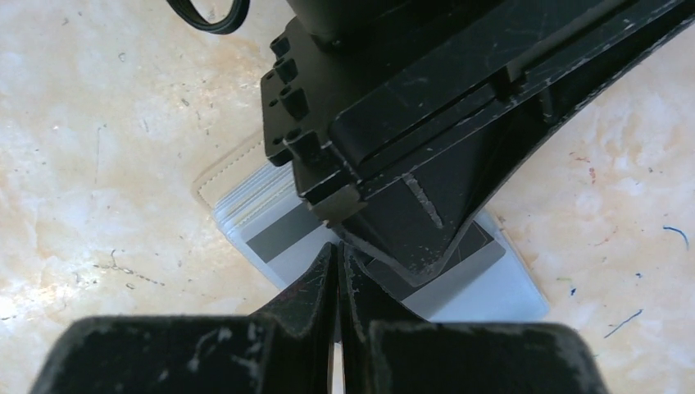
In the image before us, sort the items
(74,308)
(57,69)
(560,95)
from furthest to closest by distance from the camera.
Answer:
(74,308) > (57,69) > (560,95)

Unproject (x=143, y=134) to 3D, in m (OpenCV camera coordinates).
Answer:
(-0.087, -0.028, 0.149)

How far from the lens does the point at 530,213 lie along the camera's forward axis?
0.170 metres

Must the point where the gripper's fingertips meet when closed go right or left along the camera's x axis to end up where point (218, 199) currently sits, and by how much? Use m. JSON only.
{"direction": "left", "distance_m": 0.054}

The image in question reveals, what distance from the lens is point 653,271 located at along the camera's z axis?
0.184 m

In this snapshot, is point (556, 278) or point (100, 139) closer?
point (100, 139)

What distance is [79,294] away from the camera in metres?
0.167

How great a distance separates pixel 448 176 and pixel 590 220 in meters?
0.113

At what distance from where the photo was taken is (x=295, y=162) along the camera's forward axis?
70mm

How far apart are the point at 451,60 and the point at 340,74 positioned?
2.2 centimetres

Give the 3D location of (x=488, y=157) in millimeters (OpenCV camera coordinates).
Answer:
(42, -13, 106)

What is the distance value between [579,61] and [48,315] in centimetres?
23.1

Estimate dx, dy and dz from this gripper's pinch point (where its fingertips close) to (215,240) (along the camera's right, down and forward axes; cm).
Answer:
(-5.8, -0.2, 1.5)

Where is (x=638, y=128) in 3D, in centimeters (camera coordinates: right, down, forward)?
(13.5, -3.3, 16.2)

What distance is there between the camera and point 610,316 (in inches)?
7.49

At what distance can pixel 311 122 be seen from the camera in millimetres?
65

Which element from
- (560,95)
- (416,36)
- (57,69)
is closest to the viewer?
(416,36)

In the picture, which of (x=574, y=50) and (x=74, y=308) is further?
(x=74, y=308)

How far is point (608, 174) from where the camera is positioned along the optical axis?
0.548 feet

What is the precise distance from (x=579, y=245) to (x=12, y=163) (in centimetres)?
26.4

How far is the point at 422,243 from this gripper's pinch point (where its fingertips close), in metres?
0.038

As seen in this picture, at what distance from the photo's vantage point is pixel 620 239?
6.99 inches

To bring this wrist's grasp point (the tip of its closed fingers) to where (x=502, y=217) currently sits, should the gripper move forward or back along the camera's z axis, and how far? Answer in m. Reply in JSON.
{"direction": "forward", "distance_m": 0.021}

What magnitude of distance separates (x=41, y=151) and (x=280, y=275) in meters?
0.114

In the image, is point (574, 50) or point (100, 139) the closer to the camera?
point (574, 50)

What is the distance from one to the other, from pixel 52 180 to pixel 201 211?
0.064m

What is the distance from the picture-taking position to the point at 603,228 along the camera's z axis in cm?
17.5
